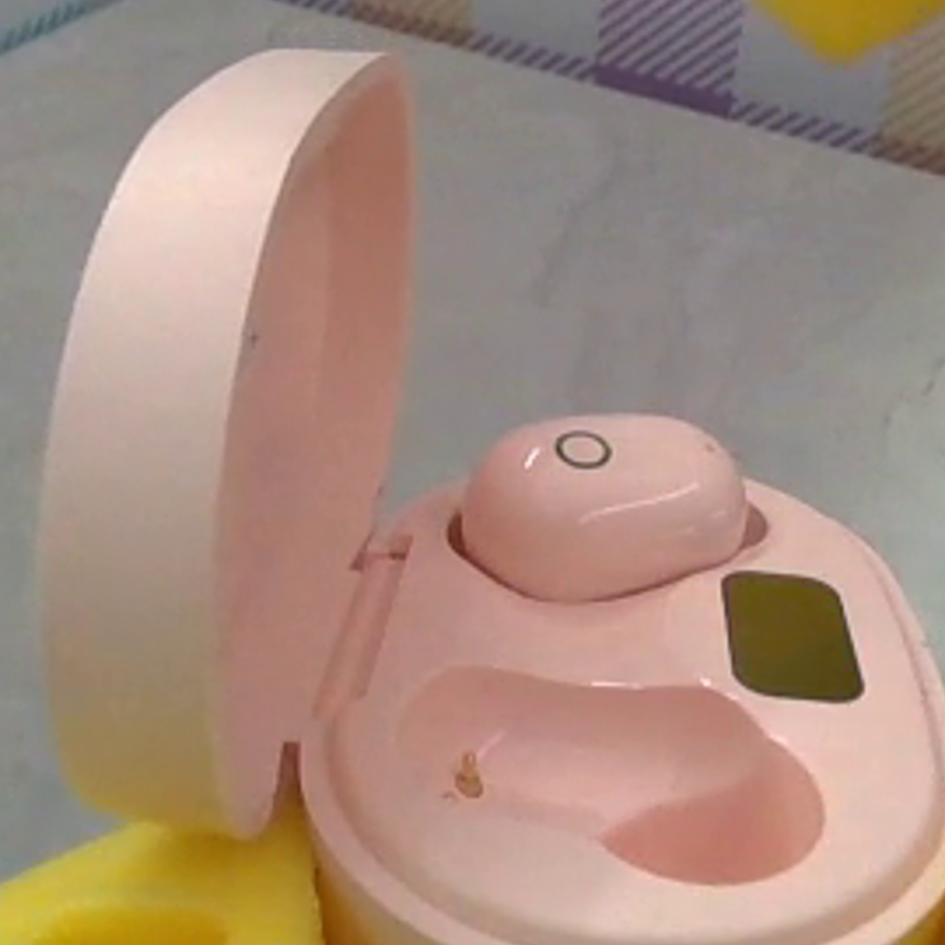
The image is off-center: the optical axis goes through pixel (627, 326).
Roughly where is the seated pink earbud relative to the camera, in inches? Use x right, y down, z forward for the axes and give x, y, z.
(-0.1, 0.5, 3.7)
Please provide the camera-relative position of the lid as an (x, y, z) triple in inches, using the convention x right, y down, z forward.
(-0.7, 0.1, 2.2)
